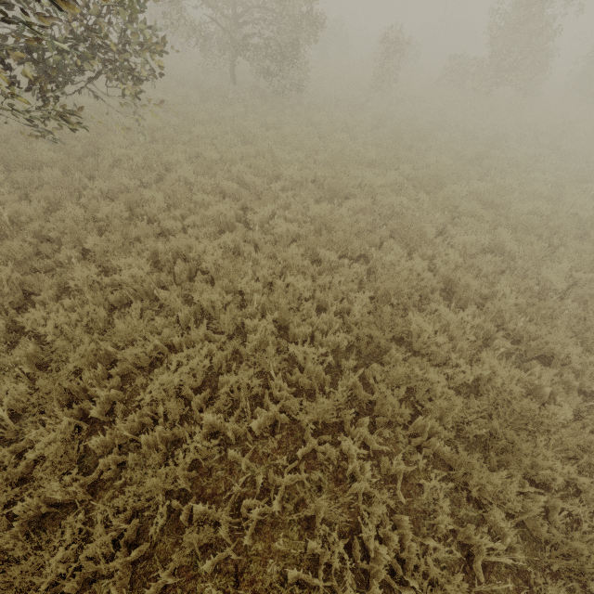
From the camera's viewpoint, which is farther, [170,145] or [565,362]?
[170,145]

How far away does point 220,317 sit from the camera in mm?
4664

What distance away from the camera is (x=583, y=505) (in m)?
3.55

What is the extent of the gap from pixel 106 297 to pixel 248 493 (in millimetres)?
3926

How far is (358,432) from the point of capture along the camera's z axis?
3691 mm

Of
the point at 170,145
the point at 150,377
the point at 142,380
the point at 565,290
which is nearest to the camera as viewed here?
the point at 150,377

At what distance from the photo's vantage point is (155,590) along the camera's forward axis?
109 inches

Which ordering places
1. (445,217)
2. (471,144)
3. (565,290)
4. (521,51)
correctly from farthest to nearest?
(521,51)
(471,144)
(445,217)
(565,290)

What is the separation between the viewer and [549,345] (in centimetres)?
447

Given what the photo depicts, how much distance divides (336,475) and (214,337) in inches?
102

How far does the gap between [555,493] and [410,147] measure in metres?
12.0

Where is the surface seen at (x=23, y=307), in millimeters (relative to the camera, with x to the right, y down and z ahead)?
(-4695, 183, 5102)

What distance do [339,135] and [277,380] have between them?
1009 cm

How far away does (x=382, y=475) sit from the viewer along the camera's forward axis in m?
3.63

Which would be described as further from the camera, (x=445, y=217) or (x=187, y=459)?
(x=445, y=217)

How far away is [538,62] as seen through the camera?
15305 mm

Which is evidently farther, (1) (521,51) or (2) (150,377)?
(1) (521,51)

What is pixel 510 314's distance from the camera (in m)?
5.44

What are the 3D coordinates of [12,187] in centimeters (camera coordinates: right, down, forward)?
(-692, -265, 723)

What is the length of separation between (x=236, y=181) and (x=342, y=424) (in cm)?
731

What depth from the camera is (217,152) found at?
9062mm

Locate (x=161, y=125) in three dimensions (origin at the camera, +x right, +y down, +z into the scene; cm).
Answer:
(-491, -618, 1072)
